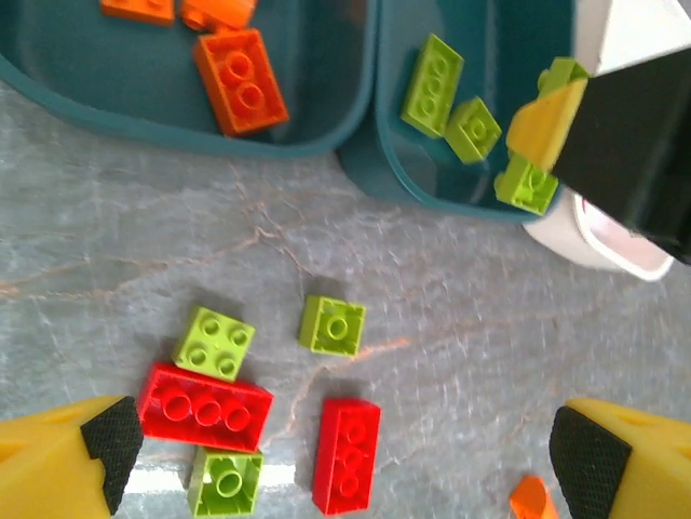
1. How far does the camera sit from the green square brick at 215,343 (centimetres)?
Roughly 21.9 centimetres.
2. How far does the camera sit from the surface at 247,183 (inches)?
9.7 inches.
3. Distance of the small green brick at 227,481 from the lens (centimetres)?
Close to 22.4 centimetres.
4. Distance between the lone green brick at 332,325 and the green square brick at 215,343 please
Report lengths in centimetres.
I'd say 7.1 centimetres.
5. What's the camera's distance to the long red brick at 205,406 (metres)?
It's about 0.218 metres away.
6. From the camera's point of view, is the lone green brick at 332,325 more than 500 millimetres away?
no
